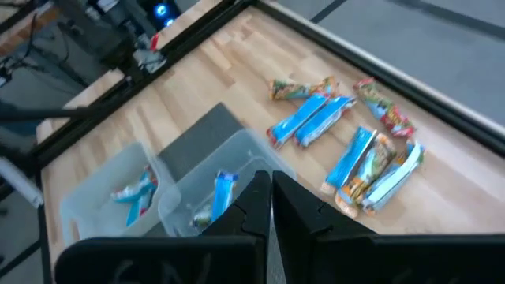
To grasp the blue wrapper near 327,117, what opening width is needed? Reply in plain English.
About 0.034 m across.
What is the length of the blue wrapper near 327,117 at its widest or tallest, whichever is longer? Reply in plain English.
It's 0.119 m long.
